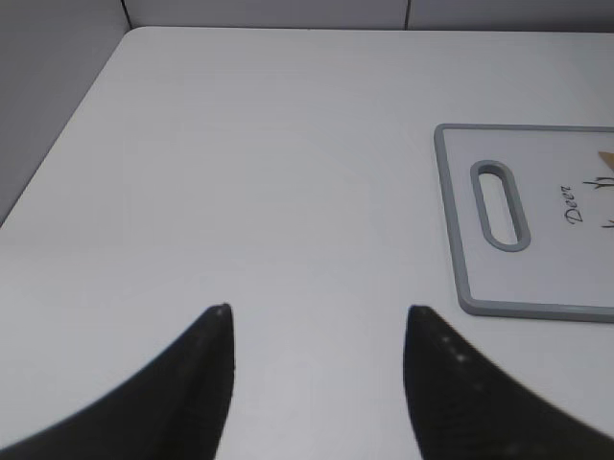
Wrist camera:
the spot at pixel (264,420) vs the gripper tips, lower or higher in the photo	lower
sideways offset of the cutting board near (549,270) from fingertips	right: 7.4 in
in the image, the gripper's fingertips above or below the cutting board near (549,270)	below
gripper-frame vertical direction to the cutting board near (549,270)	down
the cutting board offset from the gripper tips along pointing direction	9.5 in
